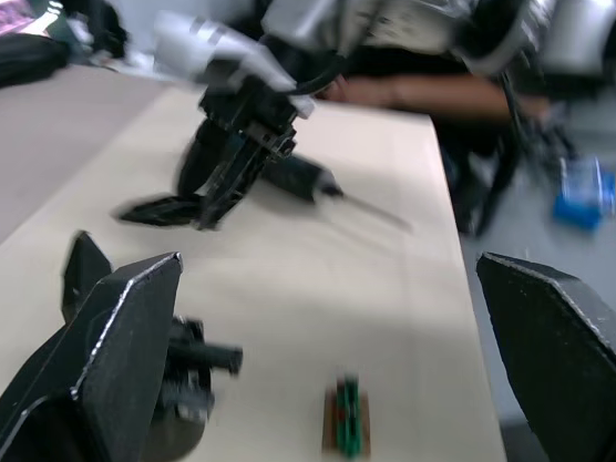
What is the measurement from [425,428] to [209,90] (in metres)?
0.252

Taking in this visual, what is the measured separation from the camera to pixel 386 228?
41.6 centimetres

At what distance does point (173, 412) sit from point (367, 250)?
0.232 metres

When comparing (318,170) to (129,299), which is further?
(318,170)

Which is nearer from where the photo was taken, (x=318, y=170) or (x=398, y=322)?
(x=398, y=322)

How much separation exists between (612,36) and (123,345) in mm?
355

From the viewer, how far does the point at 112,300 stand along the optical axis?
0.225 feet

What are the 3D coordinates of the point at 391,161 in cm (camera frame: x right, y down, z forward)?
(9.8, -8.3, 52.1)

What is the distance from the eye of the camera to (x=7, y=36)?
0.634 m

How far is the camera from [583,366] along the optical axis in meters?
0.068

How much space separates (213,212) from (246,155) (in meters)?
0.051

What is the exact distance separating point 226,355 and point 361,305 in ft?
0.488

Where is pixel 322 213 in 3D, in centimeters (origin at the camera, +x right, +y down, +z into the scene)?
(1.4, -1.7, 42.5)

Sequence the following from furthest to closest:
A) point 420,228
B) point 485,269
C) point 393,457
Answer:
1. point 420,228
2. point 393,457
3. point 485,269

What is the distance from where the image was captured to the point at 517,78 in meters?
0.308

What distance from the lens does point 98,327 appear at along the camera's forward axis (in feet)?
0.209

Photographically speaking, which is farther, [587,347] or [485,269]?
[485,269]

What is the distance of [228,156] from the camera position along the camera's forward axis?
307 millimetres

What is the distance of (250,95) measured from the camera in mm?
281

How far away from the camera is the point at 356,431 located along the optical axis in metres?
0.246

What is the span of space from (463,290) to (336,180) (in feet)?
0.599

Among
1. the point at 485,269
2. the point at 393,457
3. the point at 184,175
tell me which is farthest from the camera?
the point at 184,175

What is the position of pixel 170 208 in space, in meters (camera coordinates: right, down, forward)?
(-0.107, -0.017, 0.335)
